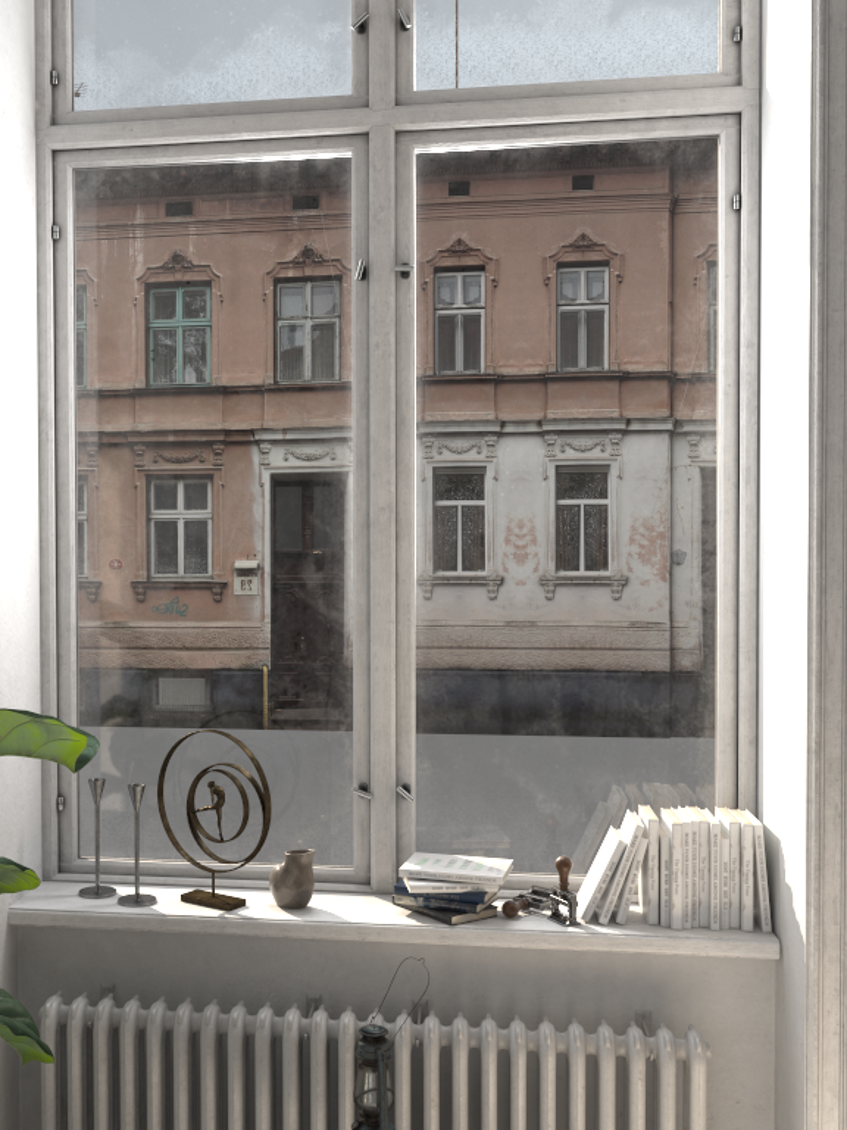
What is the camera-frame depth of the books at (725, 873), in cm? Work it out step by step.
Edges: (724, 822), (724, 929)
Actual size across the view ≈ 24.8 cm
Size in pixels = 929 - 822 = 107 px
Focal length ≈ 1300 px
Depth = focal length · actual size / size in pixels = 1300 · 24.8 / 107 = 301.3 cm
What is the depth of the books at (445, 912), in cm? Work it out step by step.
Edges: (392, 902), (497, 912)
Actual size across the view ≈ 25.1 cm
Size in pixels = √((497 - 392)² + (912 - 902)²) = 105 px
Depth = focal length · actual size / size in pixels = 1300 · 25.1 / 105 = 310.8 cm
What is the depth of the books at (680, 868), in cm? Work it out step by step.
Edges: (682, 808), (681, 929)
Actual size across the view ≈ 28.1 cm
Size in pixels = √((682 - 681)² + (929 - 808)²) = 121 px
Depth = focal length · actual size / size in pixels = 1300 · 28.1 / 121 = 301.9 cm
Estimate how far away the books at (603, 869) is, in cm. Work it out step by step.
Edges: (618, 833), (578, 919)
Actual size across the view ≈ 22.3 cm
Size in pixels = √((618 - 578)² + (919 - 833)²) = 95 px
Depth = focal length · actual size / size in pixels = 1300 · 22.3 / 95 = 305.2 cm
